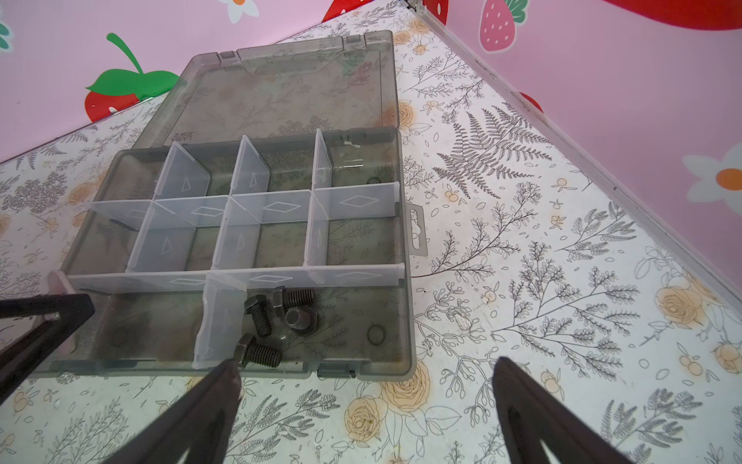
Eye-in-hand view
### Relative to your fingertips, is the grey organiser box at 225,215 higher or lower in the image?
higher

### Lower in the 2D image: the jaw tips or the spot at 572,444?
the spot at 572,444

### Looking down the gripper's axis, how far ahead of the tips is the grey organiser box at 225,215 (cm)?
13.5 centimetres

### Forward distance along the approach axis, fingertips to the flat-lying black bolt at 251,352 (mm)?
82 millimetres

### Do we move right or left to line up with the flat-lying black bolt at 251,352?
left

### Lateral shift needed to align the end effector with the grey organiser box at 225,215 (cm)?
left 12.0 centimetres

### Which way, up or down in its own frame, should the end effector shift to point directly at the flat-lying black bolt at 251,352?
down

